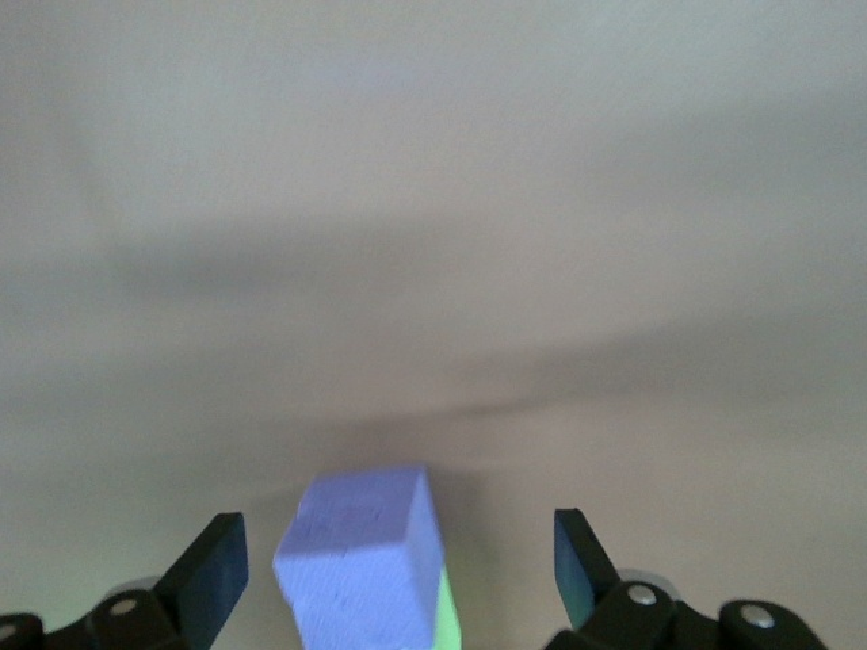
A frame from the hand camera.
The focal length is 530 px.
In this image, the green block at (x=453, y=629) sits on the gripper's right.
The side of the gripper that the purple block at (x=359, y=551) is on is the left.
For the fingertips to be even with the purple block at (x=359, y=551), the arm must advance 0.9 inches.
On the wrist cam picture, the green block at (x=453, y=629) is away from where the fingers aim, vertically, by 4.8 inches down.
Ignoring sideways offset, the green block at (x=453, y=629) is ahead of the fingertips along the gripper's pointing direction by 4.4 inches.
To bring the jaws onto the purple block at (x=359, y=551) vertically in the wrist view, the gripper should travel 0.9 inches down.
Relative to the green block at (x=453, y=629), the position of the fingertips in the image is higher.
